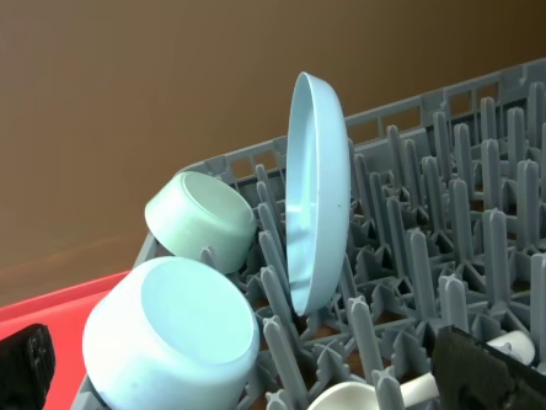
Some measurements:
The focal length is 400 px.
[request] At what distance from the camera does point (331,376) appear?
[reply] ~295 mm
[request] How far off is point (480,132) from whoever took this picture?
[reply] ~501 mm
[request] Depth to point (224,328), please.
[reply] ~259 mm
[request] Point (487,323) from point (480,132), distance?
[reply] ~288 mm
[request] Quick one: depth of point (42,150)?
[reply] ~583 mm
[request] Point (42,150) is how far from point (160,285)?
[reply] ~451 mm
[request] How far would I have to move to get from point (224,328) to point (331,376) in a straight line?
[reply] ~93 mm
